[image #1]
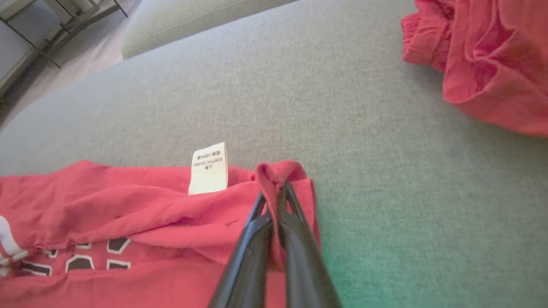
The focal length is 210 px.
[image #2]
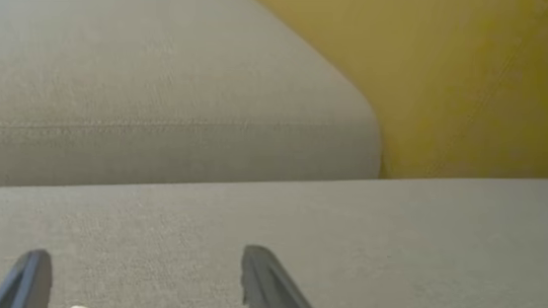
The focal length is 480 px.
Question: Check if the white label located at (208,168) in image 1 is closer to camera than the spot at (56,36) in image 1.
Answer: yes

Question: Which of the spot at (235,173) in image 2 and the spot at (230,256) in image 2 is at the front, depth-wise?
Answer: the spot at (230,256) in image 2

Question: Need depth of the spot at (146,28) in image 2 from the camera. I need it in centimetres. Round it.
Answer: 57 cm

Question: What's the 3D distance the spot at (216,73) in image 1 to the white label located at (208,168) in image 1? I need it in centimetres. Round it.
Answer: 15 cm

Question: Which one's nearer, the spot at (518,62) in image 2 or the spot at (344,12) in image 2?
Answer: the spot at (518,62) in image 2

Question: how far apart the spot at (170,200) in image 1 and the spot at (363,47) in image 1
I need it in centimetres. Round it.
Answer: 21 cm

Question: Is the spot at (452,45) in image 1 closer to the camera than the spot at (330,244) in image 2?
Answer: yes

